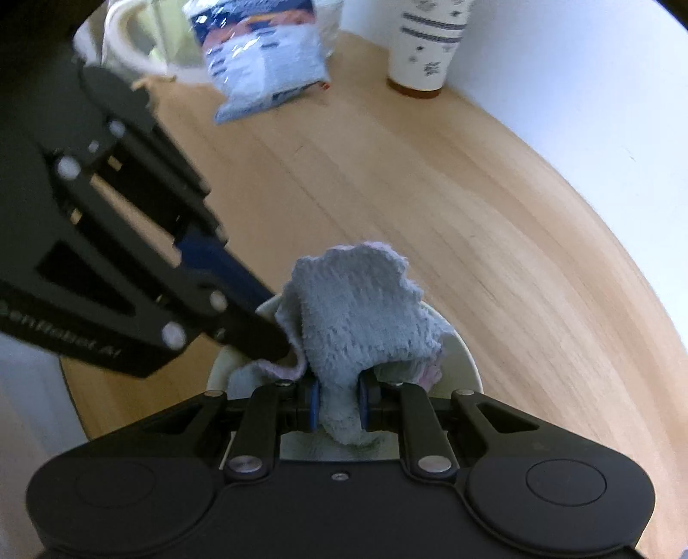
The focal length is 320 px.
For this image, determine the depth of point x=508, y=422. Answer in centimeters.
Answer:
7.4
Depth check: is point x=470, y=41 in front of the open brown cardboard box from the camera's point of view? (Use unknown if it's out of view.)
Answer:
unknown
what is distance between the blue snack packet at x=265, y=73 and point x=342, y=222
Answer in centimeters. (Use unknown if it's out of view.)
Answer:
17.9
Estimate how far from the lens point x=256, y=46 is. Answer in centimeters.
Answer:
22.1
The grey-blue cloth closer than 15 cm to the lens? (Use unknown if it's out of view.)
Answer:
Yes
